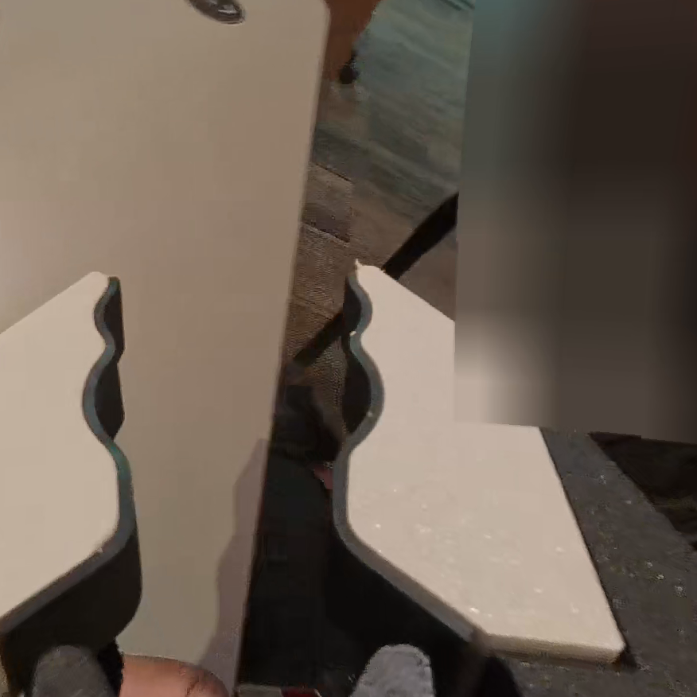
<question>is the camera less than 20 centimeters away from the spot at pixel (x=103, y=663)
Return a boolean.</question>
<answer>true</answer>
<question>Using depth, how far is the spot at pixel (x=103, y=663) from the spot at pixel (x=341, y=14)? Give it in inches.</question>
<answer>It comes to 63.4 inches.</answer>
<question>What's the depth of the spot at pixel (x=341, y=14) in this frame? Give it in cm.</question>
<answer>Roughly 149.5 centimeters from the viewpoint.</answer>
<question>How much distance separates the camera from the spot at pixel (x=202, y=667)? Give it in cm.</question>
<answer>14.9 centimeters from the camera.</answer>
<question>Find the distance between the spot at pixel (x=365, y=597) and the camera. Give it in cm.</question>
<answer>Roughly 7.4 centimeters from the viewpoint.</answer>
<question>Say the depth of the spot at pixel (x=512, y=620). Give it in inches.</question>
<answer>2.7 inches, roughly.</answer>
